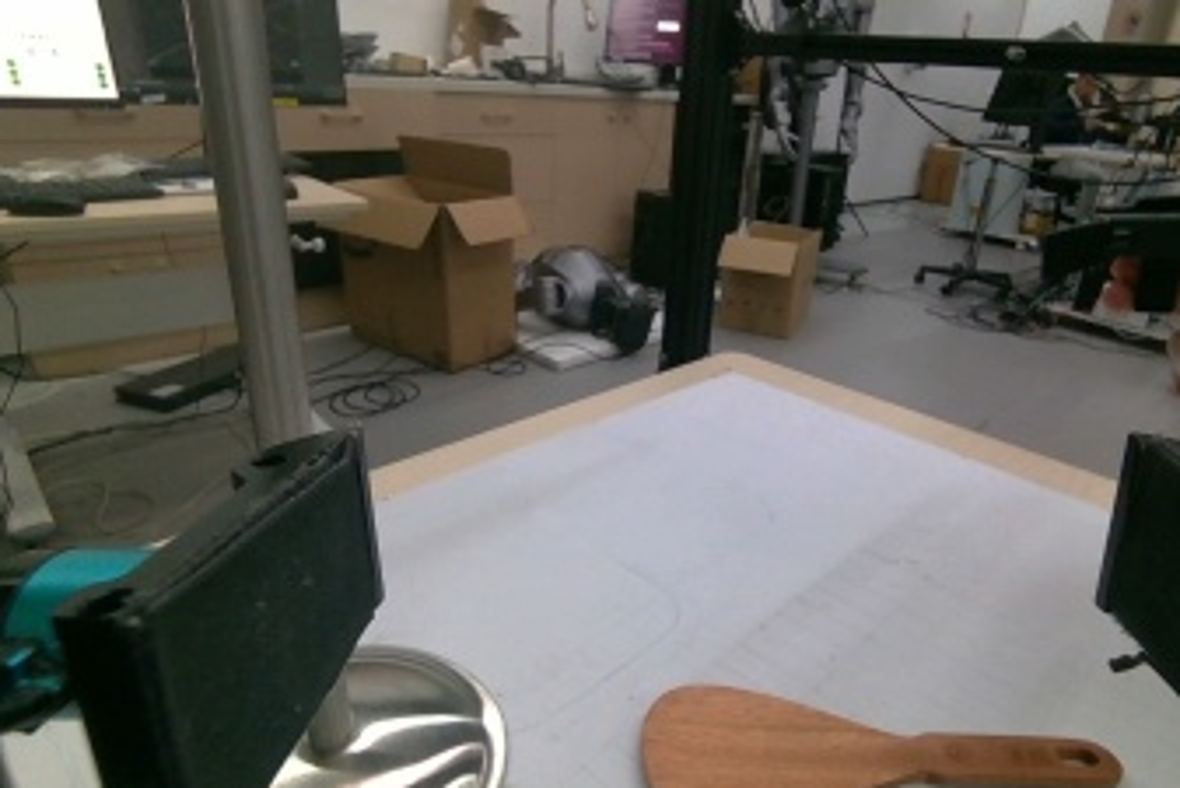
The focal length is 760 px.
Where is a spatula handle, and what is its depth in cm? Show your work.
Pixel: (964, 761)
Opposite edges: (918, 758), (1117, 766)
Size in the image = √((1117 - 918)² + (766 - 758)²) = 199 px
Real size ≈ 9.4 cm
Distance = focal length · real size / size in the image = 760 · 9.4 / 199 = 35.9 cm
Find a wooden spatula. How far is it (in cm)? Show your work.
Pixel: (758, 761)
Opposite edges: (646, 754), (1111, 754)
Size in the image = 1111 - 646 = 465 px
Real size ≈ 22.0 cm
Distance = focal length · real size / size in the image = 760 · 22.0 / 465 = 36.0 cm
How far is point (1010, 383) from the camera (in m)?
2.681
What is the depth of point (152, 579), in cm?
6.1
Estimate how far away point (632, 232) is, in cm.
349.9
